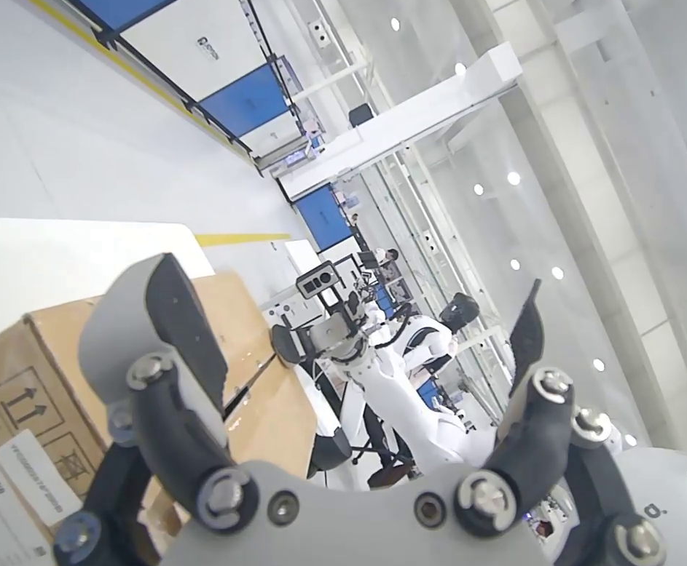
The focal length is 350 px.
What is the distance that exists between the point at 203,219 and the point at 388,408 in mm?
2542

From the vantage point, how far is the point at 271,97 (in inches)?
163.45

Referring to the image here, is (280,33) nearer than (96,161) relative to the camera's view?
No

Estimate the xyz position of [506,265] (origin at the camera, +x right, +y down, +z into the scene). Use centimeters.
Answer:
(291.3, -31.7, 608.6)

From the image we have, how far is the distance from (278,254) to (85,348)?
4235 millimetres

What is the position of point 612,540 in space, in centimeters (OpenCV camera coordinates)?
(4.6, 4.5, 5.6)

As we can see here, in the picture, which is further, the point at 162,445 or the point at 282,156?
the point at 282,156

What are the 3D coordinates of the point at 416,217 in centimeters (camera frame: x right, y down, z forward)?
(135.4, -122.0, 634.3)

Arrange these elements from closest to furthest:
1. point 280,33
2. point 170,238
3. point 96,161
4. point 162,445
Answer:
point 162,445 → point 170,238 → point 96,161 → point 280,33

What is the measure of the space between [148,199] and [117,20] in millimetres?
1480

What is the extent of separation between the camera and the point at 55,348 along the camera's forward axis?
0.590 feet

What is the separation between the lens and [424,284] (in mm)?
6323

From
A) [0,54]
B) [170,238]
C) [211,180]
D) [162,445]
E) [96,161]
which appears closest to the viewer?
[162,445]

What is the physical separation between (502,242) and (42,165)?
616.1cm

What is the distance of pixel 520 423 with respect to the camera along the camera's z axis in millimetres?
75

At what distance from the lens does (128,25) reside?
2407mm

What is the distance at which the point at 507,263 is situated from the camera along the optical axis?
6071 mm

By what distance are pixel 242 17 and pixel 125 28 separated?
0.904 meters

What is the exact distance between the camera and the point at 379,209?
6435 millimetres

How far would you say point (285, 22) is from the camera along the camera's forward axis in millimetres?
5015

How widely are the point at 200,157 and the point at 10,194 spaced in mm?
2410

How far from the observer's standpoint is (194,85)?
11.159ft

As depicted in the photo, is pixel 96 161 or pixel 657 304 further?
pixel 657 304
